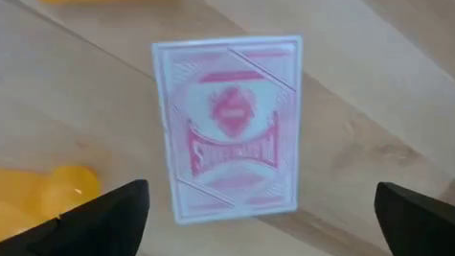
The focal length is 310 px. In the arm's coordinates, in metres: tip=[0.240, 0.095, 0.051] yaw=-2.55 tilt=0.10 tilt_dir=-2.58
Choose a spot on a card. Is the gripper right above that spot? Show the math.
Card: pixel (227, 127)
Spot straight below the gripper: (247, 146)
Gap right in the image ≈ -0.009 m
Gap up in the image ≈ 0.010 m
Image right, in the arm's axes = (cos(yaw), sin(yaw)) = (cos(-2.55), sin(-2.55)) = (-0.830, -0.558)
Image up, in the arm's axes = (-sin(yaw), cos(yaw)) = (0.558, -0.830)
Move = gap right * image right + gap up * image up = -0.009 * (-0.830, -0.558) + 0.010 * (0.558, -0.830) = (0.013, -0.003) m
New position = tip + move = (0.240, 0.095) + (0.013, -0.003) = (0.253, 0.092) m
Length of the move = sqrt(0.013^2 + (-0.003)^2) = 0.013 m
Lined up (within 0.02 m)? 0.013 < 0.02, so yes
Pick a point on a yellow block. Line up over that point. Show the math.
Yellow block: pixel (10, 205)
Spot straight below the gripper: (247, 146)
Gap right in the image ≈ -0.107 m
Gap up in the image ≈ -0.019 m
Image right, in the arm's axes = (cos(yaw), sin(yaw)) = (cos(-2.55), sin(-2.55)) = (-0.830, -0.558)
Image up, in the arm's axes = (-sin(yaw), cos(yaw)) = (0.558, -0.830)
Move = gap right * image right + gap up * image up = -0.107 * (-0.830, -0.558) + (-0.019) * (0.558, -0.830) = (0.078, 0.075) m
New position = tip + move = (0.240, 0.095) + (0.078, 0.075) = (0.318, 0.170) m
Length of the move = sqrt(0.078^2 + 0.075^2) = 0.108 m
Already lined up (within 0.02 m)? 0.108 >= 0.02, so no
